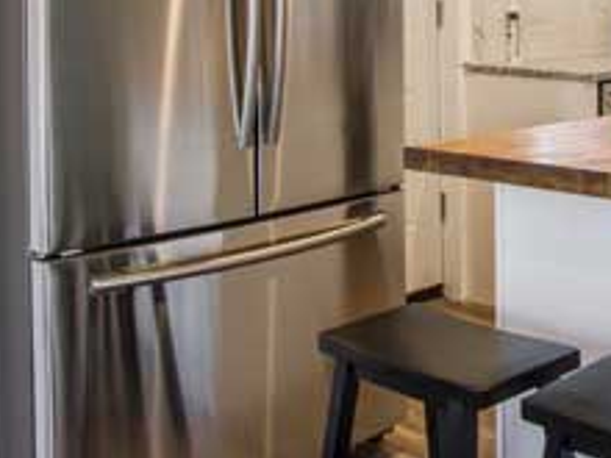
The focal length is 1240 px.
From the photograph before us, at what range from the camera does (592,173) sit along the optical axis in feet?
6.66

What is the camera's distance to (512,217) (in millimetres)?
2493

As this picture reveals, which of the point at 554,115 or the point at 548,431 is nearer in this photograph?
the point at 548,431

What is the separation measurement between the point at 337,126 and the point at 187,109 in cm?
48

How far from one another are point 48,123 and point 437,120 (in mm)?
2429

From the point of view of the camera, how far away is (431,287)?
4868 mm

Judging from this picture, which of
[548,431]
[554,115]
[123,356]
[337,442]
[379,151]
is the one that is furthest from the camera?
[554,115]

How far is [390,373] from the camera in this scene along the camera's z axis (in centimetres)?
208

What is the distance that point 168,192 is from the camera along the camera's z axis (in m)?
2.74

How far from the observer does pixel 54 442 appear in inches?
104

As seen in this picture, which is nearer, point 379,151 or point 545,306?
point 545,306

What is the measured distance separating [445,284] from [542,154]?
8.81 ft

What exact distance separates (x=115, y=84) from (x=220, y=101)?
29 cm

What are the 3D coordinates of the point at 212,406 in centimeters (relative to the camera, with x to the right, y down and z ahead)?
(-21, 40, 290)

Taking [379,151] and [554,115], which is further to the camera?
[554,115]

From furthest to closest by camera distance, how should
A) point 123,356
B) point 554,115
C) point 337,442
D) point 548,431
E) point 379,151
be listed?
point 554,115, point 379,151, point 123,356, point 337,442, point 548,431

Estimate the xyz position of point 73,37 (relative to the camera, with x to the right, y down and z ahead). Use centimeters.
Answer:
(-47, -39, 253)

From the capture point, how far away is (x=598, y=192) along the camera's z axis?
6.60 feet

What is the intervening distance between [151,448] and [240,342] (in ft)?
1.04

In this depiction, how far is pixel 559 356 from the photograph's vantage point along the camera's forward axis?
210 cm

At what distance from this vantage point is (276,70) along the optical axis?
291cm

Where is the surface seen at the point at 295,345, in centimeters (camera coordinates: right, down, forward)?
(-2, 28, 306)

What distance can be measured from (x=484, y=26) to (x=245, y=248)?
2.24 m
